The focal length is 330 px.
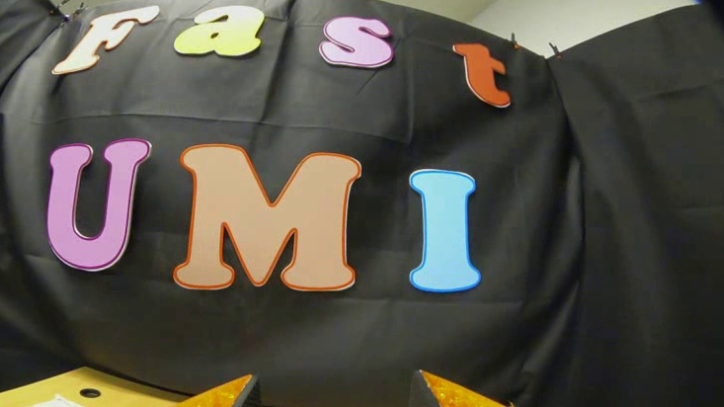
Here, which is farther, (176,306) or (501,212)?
(501,212)

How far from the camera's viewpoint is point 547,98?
1.019m

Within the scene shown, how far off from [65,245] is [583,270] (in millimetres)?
1399

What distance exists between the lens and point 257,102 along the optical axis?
690 millimetres

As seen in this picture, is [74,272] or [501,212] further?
[501,212]

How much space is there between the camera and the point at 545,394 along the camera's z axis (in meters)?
0.680

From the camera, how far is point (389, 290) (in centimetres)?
65.7

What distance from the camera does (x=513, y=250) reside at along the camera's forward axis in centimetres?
75.1

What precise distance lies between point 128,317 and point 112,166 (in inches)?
14.57

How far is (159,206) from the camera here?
21.37 inches

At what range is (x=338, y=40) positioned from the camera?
0.829m

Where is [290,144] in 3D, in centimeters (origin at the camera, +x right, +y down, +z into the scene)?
(-15.4, -15.0, 67.8)

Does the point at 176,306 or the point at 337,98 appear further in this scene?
the point at 337,98

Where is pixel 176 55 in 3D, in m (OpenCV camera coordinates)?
(-0.494, -0.491, 0.681)

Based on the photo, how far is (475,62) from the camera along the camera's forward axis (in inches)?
37.55

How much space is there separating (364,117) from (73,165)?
2.376ft

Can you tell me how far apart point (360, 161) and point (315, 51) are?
403mm

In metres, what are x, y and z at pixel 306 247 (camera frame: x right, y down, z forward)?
(-0.112, 0.101, 0.630)

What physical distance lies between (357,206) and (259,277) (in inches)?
10.53

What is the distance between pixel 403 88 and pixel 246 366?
0.873m

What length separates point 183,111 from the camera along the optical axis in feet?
2.069
